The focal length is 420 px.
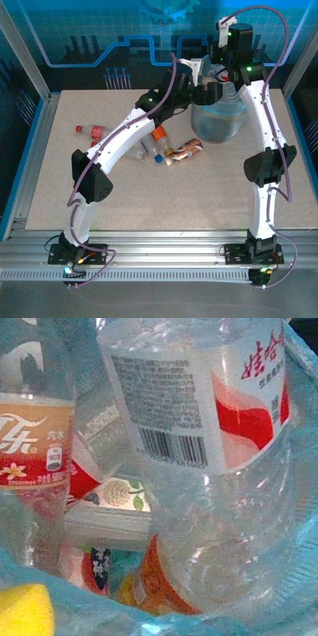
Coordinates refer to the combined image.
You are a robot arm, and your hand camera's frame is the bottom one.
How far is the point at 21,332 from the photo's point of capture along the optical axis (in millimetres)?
244

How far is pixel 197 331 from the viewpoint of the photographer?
0.399ft

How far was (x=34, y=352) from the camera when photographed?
0.811 ft

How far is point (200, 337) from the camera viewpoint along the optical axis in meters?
0.121

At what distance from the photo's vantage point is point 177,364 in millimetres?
124

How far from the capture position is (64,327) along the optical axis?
274 millimetres

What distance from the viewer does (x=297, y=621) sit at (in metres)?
0.164

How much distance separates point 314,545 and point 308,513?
22 mm

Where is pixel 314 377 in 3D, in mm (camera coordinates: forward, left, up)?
(277, -107, 69)

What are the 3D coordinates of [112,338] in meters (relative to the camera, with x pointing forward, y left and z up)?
(0.131, 0.014, 0.043)

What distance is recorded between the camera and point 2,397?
0.230 meters
